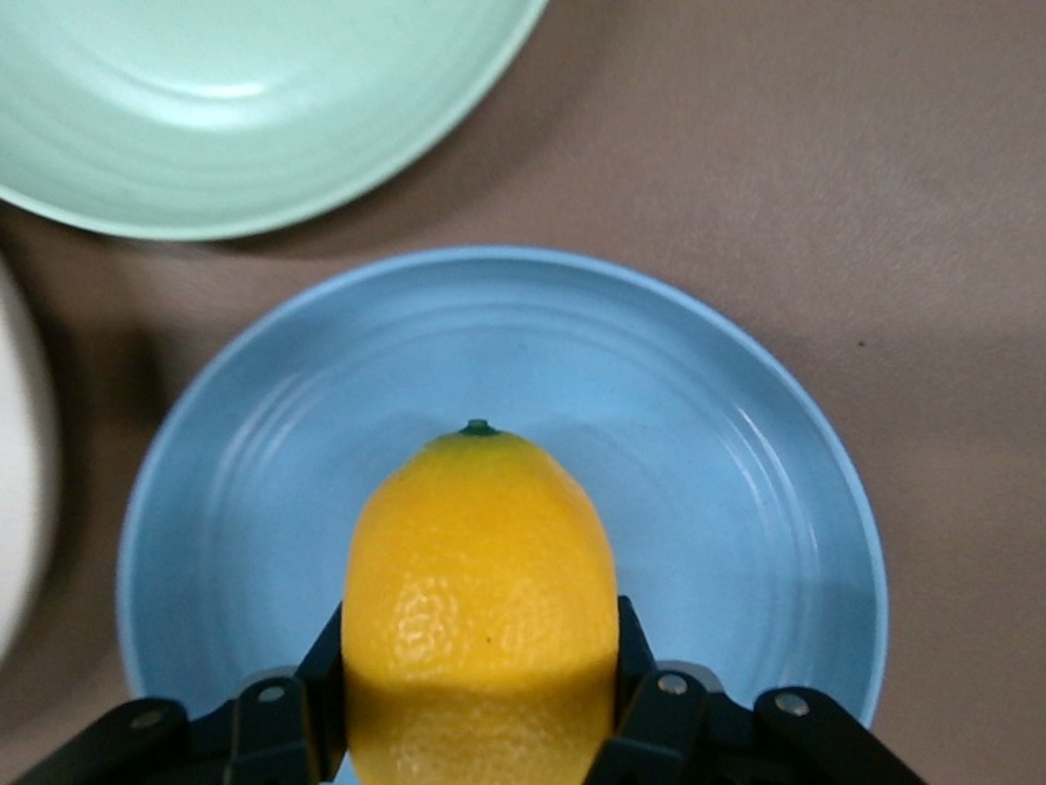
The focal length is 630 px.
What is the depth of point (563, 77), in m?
0.16
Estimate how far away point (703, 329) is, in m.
0.16
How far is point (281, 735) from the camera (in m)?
0.10
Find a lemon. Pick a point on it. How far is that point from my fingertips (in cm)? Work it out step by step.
Where the fingertips would meet: at (485, 625), depth ~ 16.4 cm
Lemon: at (481, 604), depth ~ 11.3 cm
Forward = object depth - fingertip depth = 11.3 - 16.4 = -5.1 cm
Right of the fingertips ~ 0.3 cm
Down from the fingertips ~ -2.2 cm
Distance = sqrt(forward**2 + right**2 + down**2) = sqrt((-5.1)**2 + 0.3**2 + (-2.2)**2) = 5.6 cm
